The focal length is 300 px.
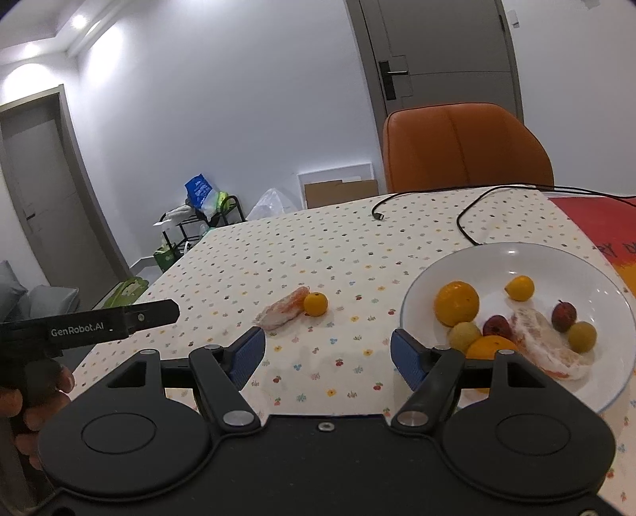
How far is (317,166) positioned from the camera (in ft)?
5.67

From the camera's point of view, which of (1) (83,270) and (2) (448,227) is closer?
(2) (448,227)

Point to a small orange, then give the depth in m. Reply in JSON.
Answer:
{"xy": [316, 304], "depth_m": 0.297}

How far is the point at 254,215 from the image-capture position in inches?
68.04

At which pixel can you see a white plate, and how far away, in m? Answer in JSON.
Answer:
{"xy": [565, 262], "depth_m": 0.221}

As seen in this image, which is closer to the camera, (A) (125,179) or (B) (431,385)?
(B) (431,385)

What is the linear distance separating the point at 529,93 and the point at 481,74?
28.4cm

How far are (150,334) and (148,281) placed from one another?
234.2 cm

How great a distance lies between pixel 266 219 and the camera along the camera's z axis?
603 millimetres

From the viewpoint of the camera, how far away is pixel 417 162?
1.922 feet

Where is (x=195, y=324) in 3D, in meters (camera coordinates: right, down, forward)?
(-0.164, 0.076, 0.340)

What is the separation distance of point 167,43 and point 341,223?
2.04 m

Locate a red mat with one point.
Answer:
(600,226)

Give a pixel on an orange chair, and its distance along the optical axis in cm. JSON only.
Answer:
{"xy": [465, 147], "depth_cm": 63.1}

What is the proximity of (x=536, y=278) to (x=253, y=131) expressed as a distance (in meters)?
1.78

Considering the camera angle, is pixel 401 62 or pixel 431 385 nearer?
pixel 431 385

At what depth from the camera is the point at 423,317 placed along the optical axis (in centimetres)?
22.9

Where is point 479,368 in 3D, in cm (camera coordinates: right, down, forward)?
(4.9, 3.4, 8.1)

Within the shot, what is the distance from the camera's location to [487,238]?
0.35 metres

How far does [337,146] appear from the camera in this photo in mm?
1643

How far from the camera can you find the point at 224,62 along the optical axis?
1.45 metres
